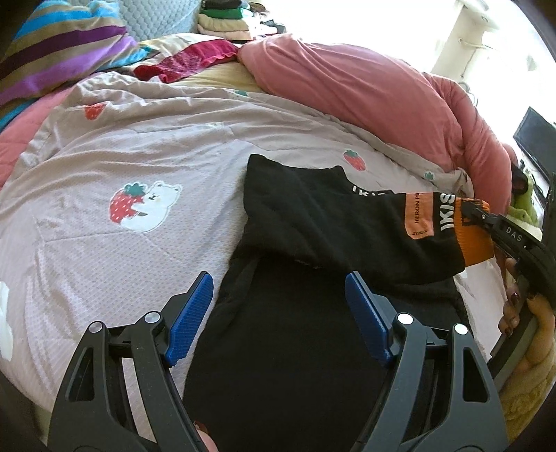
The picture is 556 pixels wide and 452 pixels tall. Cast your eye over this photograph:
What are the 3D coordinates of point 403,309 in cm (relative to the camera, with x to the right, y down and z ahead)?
(16.5, 11.3, 22.7)

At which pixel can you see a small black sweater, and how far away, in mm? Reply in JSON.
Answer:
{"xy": [295, 313], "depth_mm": 187}

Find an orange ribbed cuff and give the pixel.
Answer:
(476,239)

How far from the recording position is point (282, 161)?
13.99 inches

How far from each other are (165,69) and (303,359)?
0.743 meters

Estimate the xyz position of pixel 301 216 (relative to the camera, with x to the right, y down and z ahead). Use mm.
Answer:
(27, -7, 244)

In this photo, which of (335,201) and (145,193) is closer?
(145,193)

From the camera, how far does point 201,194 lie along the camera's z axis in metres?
0.260

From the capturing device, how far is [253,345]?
5.99 inches

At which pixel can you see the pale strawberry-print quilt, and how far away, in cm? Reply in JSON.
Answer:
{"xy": [121, 146], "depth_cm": 25.9}

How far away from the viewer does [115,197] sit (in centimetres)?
21.9

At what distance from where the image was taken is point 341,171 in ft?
1.186

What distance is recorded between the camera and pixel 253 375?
135 millimetres

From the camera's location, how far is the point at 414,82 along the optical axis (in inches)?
15.71

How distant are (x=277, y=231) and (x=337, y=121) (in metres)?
0.452

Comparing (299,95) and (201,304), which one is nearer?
(201,304)

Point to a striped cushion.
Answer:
(58,45)

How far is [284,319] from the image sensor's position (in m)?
0.178

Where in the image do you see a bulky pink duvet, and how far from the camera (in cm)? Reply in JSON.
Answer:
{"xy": [365, 90], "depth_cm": 44.1}

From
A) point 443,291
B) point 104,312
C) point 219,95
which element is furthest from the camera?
point 219,95

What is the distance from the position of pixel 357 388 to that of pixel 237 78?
80.7cm

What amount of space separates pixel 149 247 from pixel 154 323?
152 millimetres
